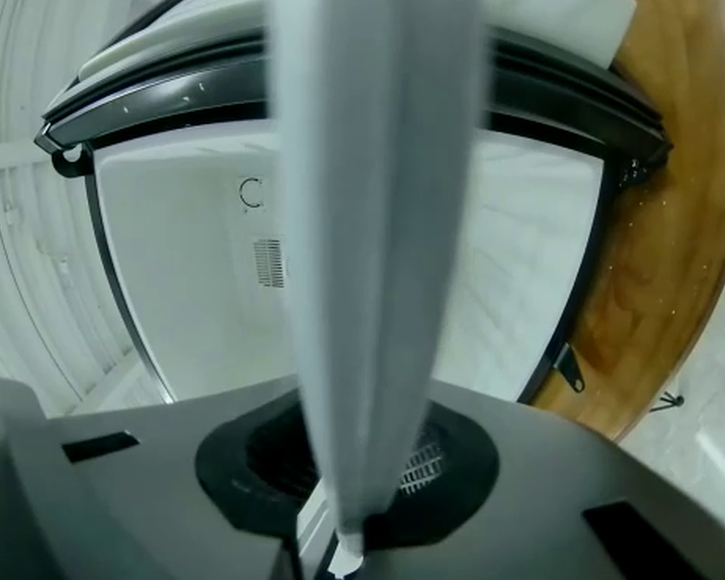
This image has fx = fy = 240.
estimated depth of the point at 538,139 - 0.105 metres
the point at 239,338 z distance from camera - 0.419 metres
distance from camera to the point at 258,194 - 0.303 metres
distance to the point at 257,318 minus distance to the point at 255,252 - 0.065 metres
